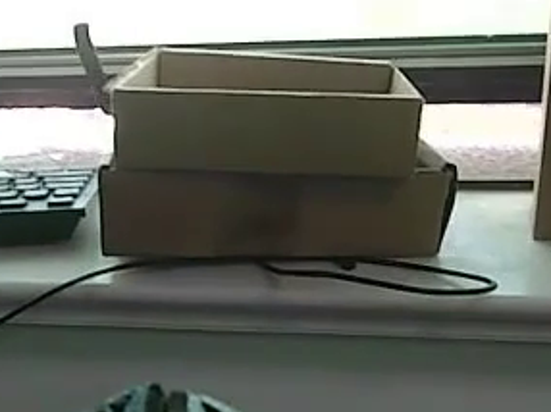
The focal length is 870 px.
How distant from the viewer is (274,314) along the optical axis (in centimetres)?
40.0

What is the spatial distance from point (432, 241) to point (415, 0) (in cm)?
32.6

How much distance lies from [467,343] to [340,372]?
0.196 ft

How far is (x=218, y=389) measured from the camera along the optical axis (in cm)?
40.8

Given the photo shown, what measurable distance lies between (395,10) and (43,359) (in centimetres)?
43.6

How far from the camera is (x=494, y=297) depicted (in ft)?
1.299

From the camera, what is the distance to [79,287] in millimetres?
409

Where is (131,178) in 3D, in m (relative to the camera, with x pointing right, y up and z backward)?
(-0.068, 0.013, -0.410)

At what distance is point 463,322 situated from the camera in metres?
0.396

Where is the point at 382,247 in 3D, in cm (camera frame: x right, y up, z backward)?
(5.4, -2.1, -44.0)

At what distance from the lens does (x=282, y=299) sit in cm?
40.0

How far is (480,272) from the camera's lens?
0.425 meters

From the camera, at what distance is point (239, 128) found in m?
0.406

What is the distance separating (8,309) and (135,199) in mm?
84

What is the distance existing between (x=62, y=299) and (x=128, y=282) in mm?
32

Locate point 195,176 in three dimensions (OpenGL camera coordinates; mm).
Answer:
(-38, 14, -413)

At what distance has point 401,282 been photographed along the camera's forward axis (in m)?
0.417

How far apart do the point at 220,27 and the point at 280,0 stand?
0.054 meters
